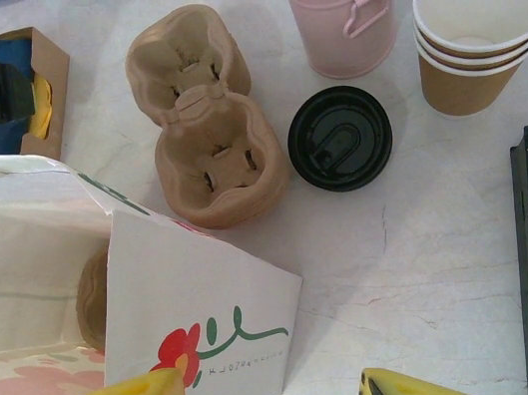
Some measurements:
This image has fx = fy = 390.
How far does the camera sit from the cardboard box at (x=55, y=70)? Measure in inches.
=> 19.9 inches
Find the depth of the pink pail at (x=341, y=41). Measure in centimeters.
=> 34.6 centimeters
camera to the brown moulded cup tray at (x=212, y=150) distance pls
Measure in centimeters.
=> 37.6 centimeters
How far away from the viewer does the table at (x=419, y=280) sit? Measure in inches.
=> 13.4 inches
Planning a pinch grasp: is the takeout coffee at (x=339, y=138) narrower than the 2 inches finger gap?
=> no
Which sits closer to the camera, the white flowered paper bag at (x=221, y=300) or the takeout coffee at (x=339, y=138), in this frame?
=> the white flowered paper bag
